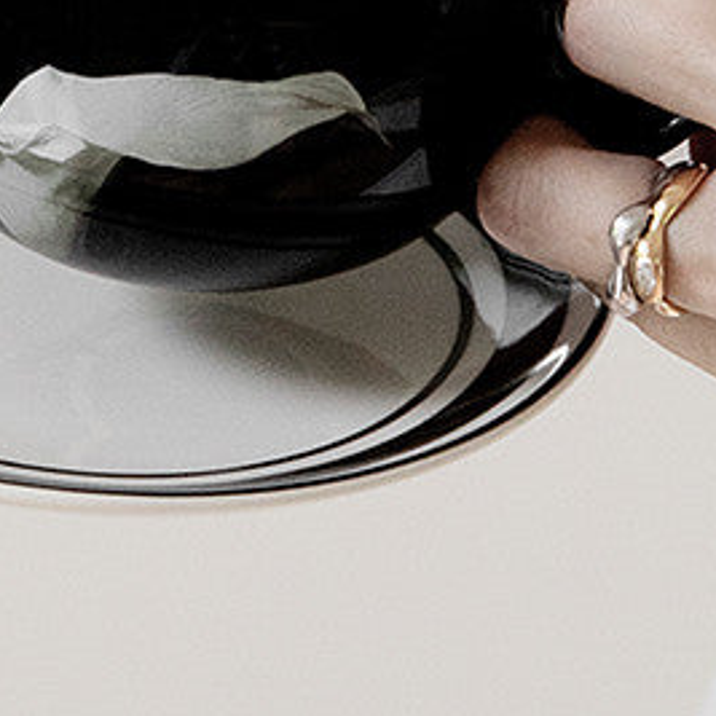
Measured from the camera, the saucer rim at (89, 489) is 52.8 cm away.
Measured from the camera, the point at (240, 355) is 58.4 cm away.
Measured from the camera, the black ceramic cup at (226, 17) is 54.8 cm away.
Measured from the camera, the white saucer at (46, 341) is 58.5 cm away.
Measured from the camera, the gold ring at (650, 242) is 54.2 cm away.
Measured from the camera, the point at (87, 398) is 56.7 cm away.
